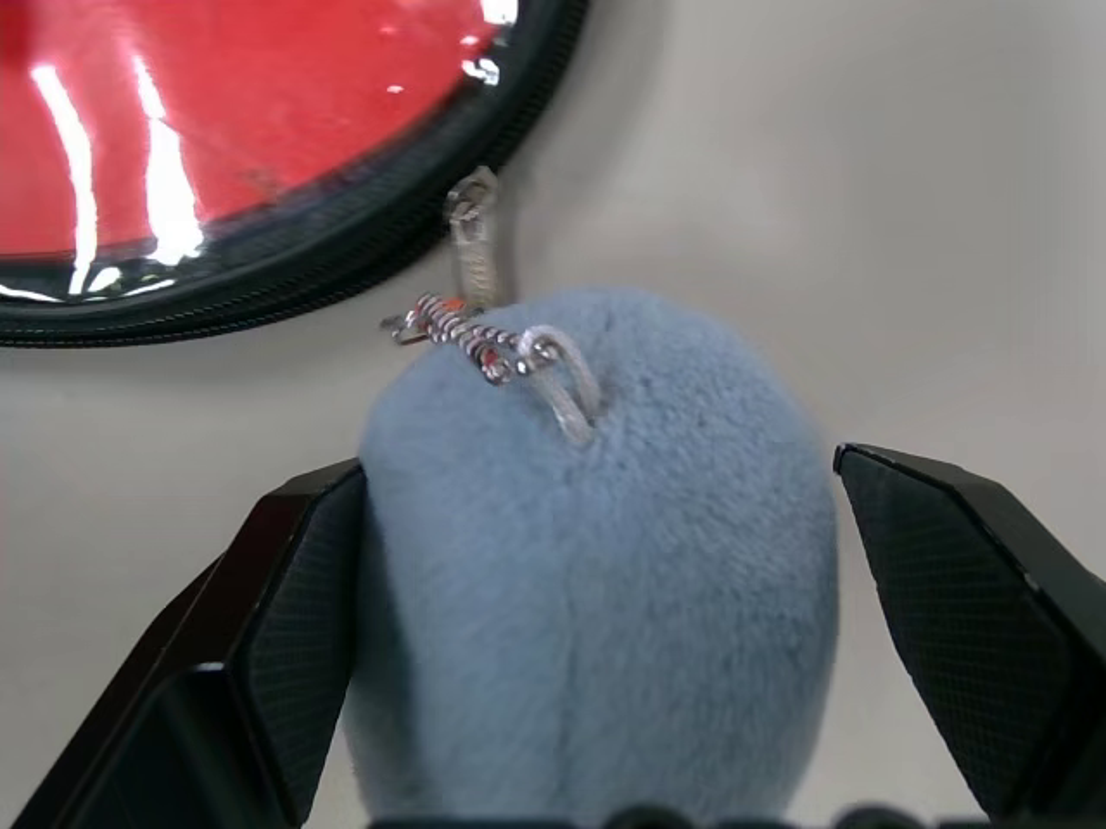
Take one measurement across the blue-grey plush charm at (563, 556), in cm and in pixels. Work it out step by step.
Real size ≈ 6.0 cm
Opposite edges: (362, 551), (838, 563)
Size in the image = √((838 − 362)² + (563 − 551)²) = 476 px
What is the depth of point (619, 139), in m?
0.138
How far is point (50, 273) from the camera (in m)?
0.113
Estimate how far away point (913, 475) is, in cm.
8.0
